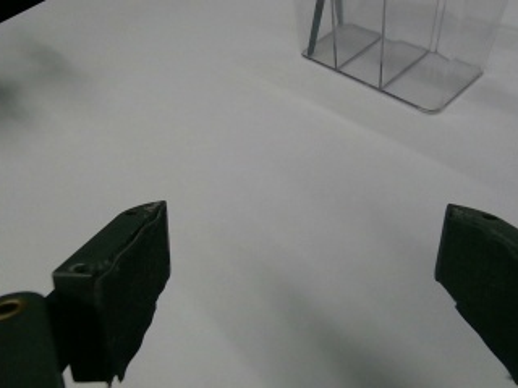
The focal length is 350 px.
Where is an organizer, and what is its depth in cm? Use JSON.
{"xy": [410, 46], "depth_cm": 19.9}
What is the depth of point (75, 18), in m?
0.439
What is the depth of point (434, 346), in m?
0.145
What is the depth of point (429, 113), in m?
0.220
